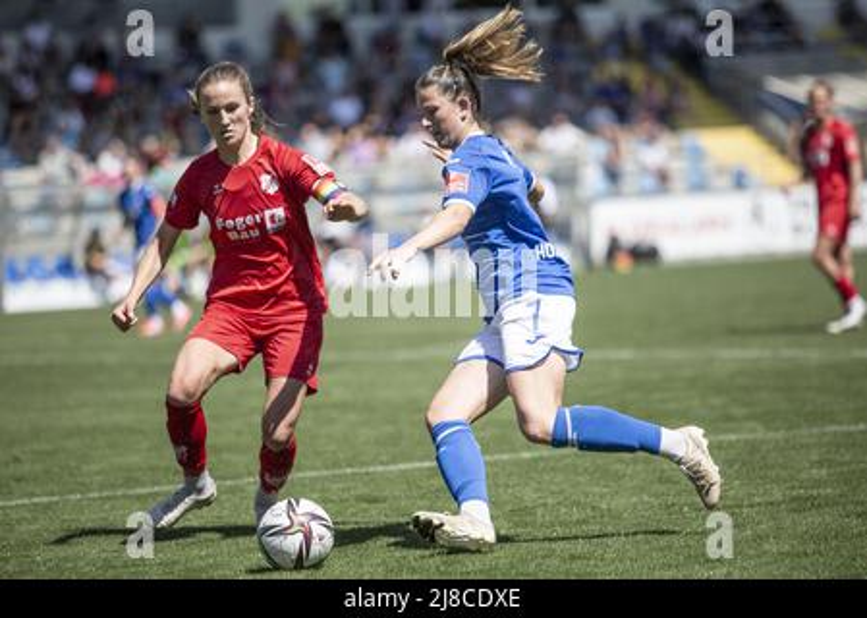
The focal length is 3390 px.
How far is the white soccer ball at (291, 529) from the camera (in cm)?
1371.1
